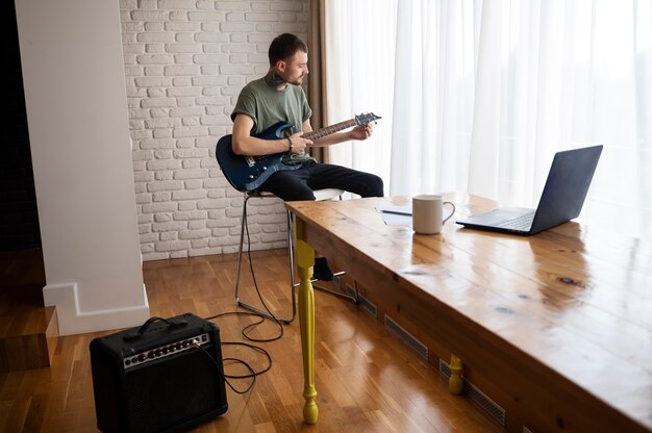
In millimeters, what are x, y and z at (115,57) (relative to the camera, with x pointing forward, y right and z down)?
(2873, -967, -728)

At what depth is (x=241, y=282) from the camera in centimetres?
371

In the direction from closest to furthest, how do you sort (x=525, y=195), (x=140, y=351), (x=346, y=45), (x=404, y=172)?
(x=140, y=351) → (x=525, y=195) → (x=404, y=172) → (x=346, y=45)

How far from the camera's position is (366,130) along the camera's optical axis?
3.12m

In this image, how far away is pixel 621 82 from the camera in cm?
189

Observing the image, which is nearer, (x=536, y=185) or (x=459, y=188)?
(x=536, y=185)

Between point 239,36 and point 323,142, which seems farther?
point 239,36

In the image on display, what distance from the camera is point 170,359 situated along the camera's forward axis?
79.0 inches

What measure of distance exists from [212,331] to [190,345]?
9 centimetres

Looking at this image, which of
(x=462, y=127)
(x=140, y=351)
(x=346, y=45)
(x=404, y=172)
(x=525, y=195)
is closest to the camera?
(x=140, y=351)

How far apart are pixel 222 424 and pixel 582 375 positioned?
61.6 inches

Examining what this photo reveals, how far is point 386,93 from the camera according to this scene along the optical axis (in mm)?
3492

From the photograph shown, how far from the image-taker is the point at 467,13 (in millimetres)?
2600

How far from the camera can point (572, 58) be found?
2061 mm

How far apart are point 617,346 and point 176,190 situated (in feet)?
12.3

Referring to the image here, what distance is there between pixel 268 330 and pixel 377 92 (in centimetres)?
150

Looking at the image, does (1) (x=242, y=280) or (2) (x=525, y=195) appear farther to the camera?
(1) (x=242, y=280)

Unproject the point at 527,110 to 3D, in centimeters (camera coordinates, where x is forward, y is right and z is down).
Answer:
(229, 74, -39)

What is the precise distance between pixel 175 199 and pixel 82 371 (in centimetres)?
193

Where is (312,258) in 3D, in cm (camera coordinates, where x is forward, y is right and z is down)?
(202, -4, 14)

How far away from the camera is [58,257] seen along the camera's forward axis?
2.94 meters

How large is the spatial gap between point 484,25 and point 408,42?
764mm

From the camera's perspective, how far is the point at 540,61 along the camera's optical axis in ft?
7.11
